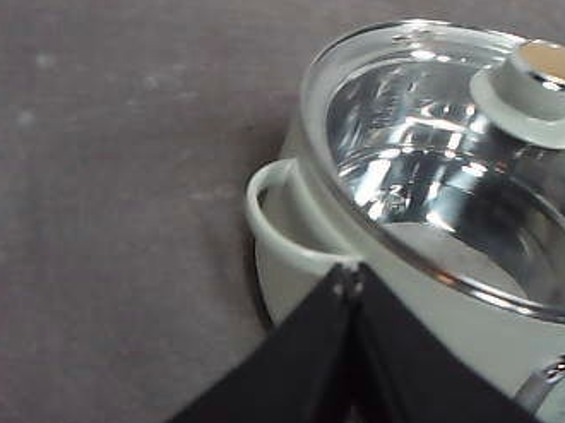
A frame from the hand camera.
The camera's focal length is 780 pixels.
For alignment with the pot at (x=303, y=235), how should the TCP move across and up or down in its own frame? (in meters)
left 0.02m, down 0.11m
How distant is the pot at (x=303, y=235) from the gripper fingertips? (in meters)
0.25m
